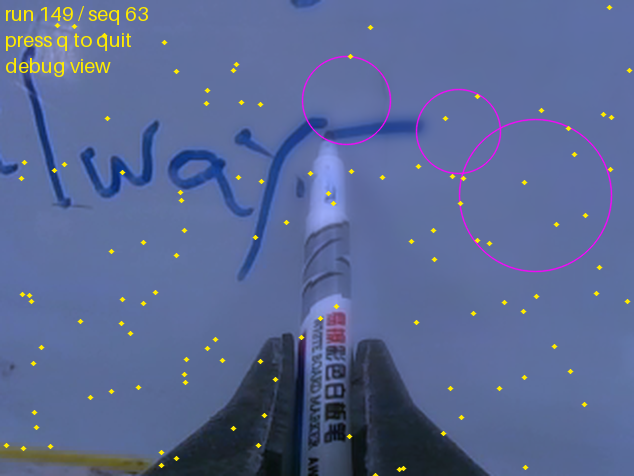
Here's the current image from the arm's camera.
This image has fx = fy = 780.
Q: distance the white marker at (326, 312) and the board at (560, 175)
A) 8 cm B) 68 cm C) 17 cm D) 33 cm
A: A)
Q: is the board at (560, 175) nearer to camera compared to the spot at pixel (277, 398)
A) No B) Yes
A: A)
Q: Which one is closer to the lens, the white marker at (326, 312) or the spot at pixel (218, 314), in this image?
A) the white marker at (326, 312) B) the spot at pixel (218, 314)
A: A)
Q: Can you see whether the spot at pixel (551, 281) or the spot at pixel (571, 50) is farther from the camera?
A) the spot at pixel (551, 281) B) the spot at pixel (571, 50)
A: A)
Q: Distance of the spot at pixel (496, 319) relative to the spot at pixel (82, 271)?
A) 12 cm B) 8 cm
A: A)
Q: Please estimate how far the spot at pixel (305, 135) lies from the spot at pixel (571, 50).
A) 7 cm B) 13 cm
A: A)
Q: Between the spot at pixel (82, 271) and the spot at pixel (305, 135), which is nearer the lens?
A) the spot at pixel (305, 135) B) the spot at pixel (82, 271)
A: A)
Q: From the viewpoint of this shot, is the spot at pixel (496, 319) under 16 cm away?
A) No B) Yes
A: A)
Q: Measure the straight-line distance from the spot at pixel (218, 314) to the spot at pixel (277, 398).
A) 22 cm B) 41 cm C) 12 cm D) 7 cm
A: C)
